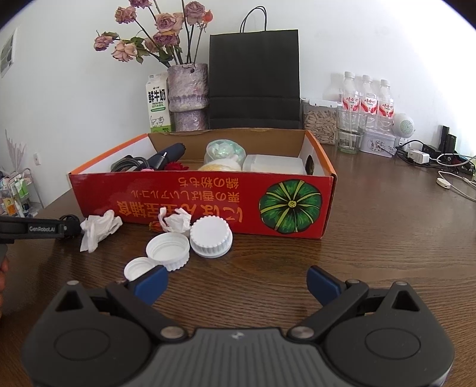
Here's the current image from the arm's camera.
Camera's view: is rightward or leftward the way to push the small white cap at pixel (x=210, y=234) so it ends up touching the white tissue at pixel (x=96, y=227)?
leftward

Which way, left or right in the camera's view, would the small white cap at pixel (x=210, y=234) move if kicked on the side turned away from the white tissue?
left

